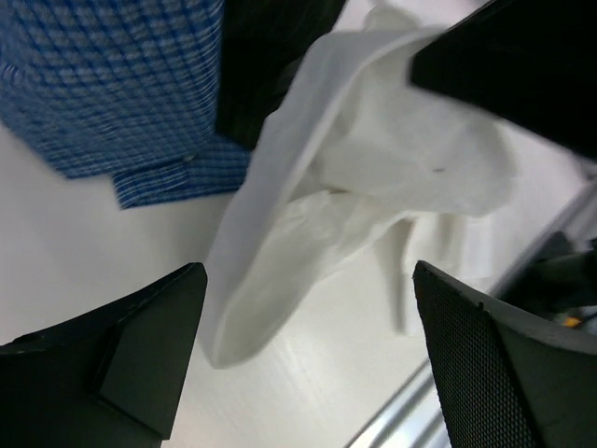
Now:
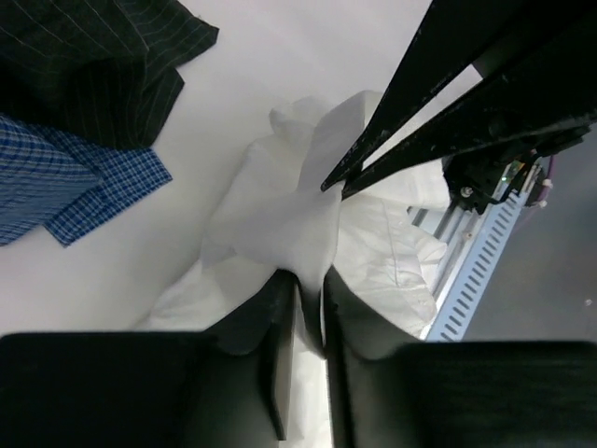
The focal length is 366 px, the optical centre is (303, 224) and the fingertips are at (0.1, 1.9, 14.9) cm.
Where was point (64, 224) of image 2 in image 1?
[133, 185]
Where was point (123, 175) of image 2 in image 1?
[215, 163]
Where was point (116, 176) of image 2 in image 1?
[208, 161]
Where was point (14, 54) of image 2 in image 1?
out of view
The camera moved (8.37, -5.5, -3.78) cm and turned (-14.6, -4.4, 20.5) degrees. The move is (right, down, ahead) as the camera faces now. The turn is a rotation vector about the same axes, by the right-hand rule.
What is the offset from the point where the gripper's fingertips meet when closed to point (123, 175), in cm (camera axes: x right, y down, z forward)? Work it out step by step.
Match in image 1: (215, 163)
Lens distortion: small
Without the rotation = (215, 163) rotated by (14.6, 4.4, -20.5) degrees = (205, 98)
Shift in x = 205 - 123 = 82 px
Pixels from centre = 205 - 303 = -98 px
Depth = (focal length * move right - pixels from centre * move ahead) / shift = (366 * 8.37 - (-98) * (-3.78)) / 82 = (3063.42 - 370.44) / 82 = 2692.98 / 82 = 32.8 cm
Right of the camera: about -16.3 cm
Down from the camera: about -4.5 cm
From the fingertips = (right, down, depth) - fingertips = (-16.3, -4.5, 32.8) - (0.1, 1.9, 14.9) = (-16.4, -6.4, 17.9) cm
Is that point where the fingertips would close? no
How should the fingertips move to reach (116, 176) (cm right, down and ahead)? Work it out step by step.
Match in image 1: (208, 161)
Lens distortion: small
Without the rotation = (208, 161) rotated by (14.6, 4.4, -20.5) degrees = (198, 98)
Shift in x = 198 - 116 = 82 px
Pixels from centre = 198 - 303 = -105 px
Depth = (focal length * move right - pixels from centre * move ahead) / shift = (366 * 8.37 - (-105) * (-3.78)) / 82 = (3063.42 - 396.9) / 82 = 2666.52 / 82 = 32.5 cm
Right of the camera: about -16.9 cm
Down from the camera: about -4.3 cm
From the fingertips = (right, down, depth) - fingertips = (-16.9, -4.3, 32.5) - (0.1, 1.9, 14.9) = (-17.0, -6.2, 17.6) cm
Is that point where the fingertips would close? no
